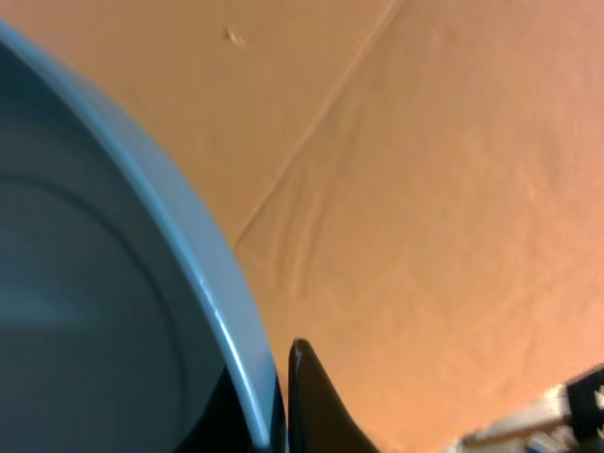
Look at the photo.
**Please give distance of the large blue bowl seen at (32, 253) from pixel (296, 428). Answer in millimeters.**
121

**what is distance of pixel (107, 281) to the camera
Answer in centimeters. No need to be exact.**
13

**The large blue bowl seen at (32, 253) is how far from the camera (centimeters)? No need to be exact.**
14

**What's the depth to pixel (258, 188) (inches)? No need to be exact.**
18

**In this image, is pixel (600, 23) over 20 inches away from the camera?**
No.

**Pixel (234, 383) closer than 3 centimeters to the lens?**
No.

